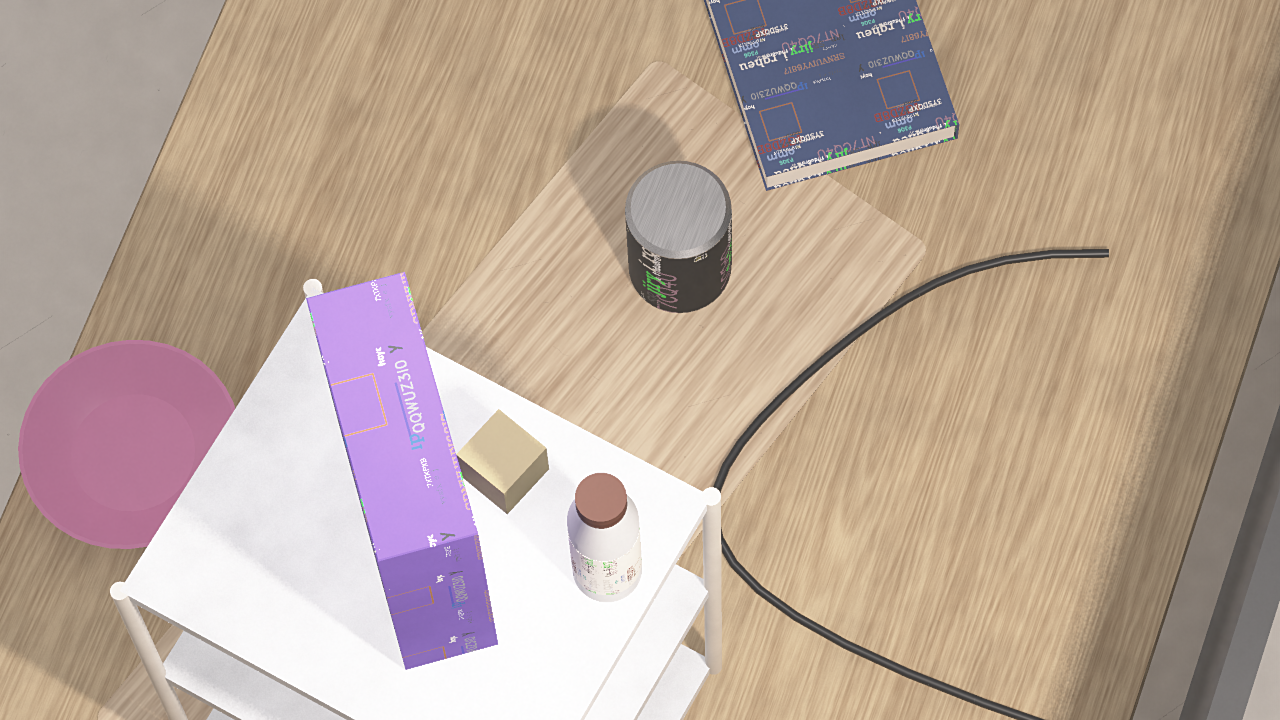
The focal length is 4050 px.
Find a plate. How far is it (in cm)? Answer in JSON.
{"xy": [119, 439], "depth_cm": 287.1}
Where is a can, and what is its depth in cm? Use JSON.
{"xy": [679, 236], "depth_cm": 280.2}
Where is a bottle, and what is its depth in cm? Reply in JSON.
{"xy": [604, 539], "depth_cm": 235.0}
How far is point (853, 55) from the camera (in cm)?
294.2
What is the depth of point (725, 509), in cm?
284.6
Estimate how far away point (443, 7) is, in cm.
299.3
